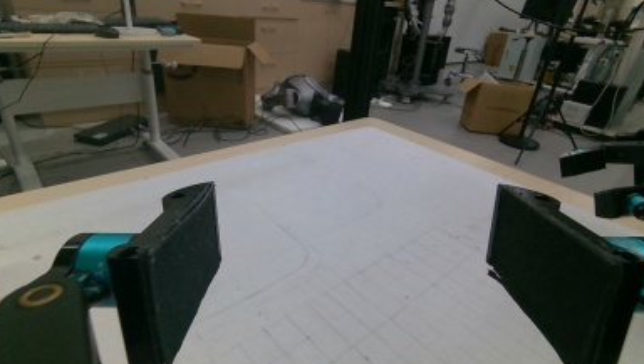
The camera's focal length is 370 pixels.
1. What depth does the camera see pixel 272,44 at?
Roughly 108.1 in from the viewpoint.
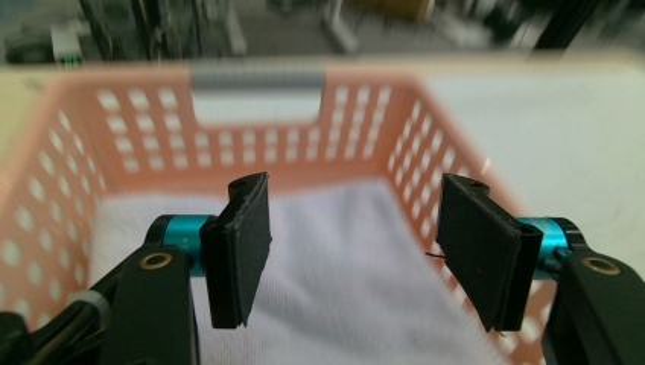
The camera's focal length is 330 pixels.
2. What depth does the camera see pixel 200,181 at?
Roughly 9.4 in from the viewpoint.
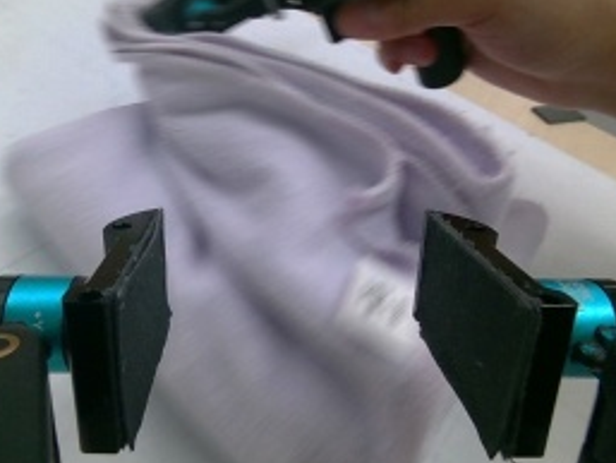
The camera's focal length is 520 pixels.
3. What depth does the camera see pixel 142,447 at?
Roughly 6.5 in from the viewpoint.
